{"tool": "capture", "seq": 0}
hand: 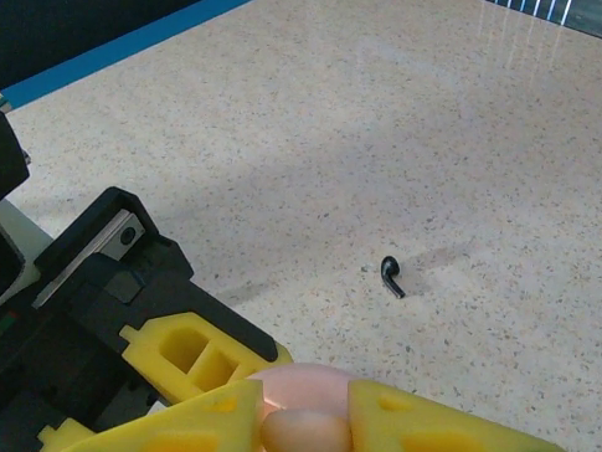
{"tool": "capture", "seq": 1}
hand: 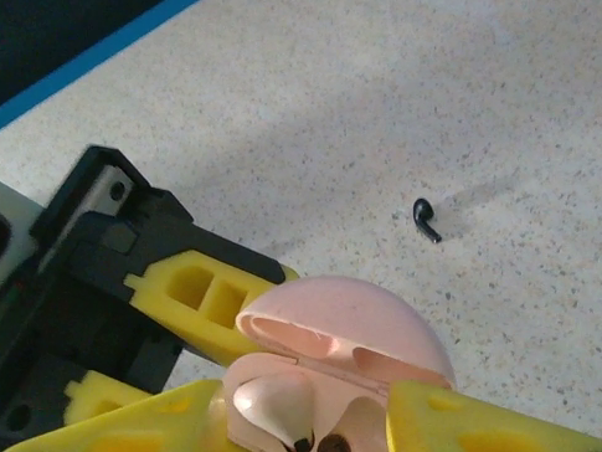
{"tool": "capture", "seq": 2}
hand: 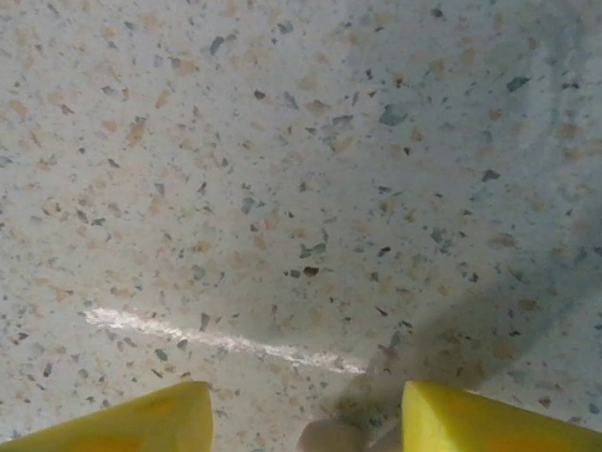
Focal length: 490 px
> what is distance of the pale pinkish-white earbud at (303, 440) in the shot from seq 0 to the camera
Approximately 8.3 cm.
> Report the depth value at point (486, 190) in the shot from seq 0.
Approximately 41.6 cm.
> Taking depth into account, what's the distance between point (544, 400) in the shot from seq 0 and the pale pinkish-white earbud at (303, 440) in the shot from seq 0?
Approximately 27.1 cm.
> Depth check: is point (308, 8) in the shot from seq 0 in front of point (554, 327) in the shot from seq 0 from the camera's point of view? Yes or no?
No.
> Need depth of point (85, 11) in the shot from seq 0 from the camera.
Approximately 65.3 cm.
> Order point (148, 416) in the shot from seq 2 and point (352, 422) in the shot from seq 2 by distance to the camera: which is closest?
Point (148, 416) in the shot from seq 2.
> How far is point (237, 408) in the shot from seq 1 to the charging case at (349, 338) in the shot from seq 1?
Approximately 3.0 cm.
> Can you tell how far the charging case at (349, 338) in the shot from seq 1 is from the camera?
Approximately 9.4 cm.
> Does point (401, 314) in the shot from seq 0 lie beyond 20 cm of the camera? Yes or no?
Yes.
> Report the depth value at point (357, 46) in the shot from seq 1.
Approximately 48.4 cm.
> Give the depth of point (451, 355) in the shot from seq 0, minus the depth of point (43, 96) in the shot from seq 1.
-30.6 cm.
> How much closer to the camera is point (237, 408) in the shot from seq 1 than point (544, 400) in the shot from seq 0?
19.5 cm.
